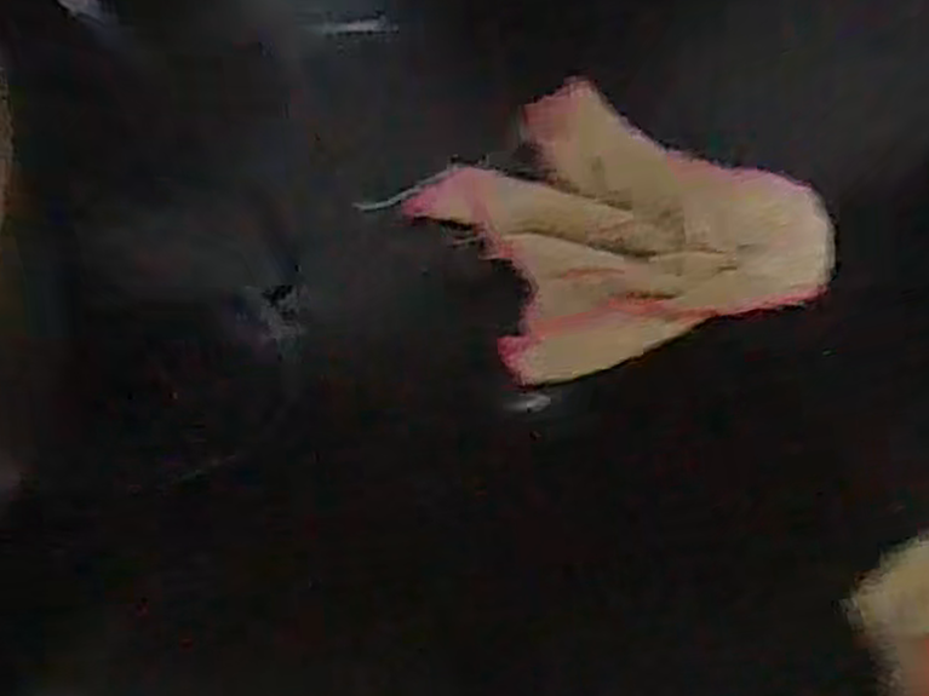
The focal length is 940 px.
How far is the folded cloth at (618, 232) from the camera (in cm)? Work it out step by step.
Endpoints: (513, 377), (807, 186)
Physical span ≈ 19.0 cm
Span in the image = sqrt((807 - 513)^2 + (377 - 186)^2) = 351 px
Depth = focal length * physical span / span in the image = 940 * 19.0 / 351 = 50.9 cm
